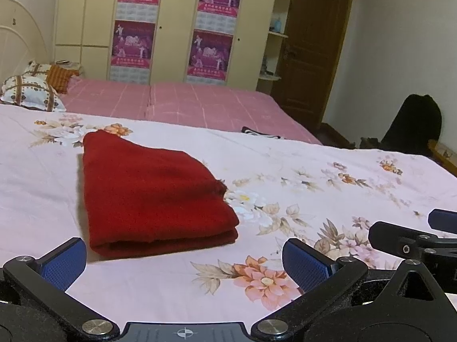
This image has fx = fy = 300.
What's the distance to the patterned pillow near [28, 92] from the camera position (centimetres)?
141 centimetres.
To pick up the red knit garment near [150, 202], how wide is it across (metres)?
0.22 metres.
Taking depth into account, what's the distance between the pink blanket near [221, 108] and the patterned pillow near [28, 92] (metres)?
1.14 metres.
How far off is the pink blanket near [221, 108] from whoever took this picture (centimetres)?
182 centimetres.
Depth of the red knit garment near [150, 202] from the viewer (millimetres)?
422 millimetres.
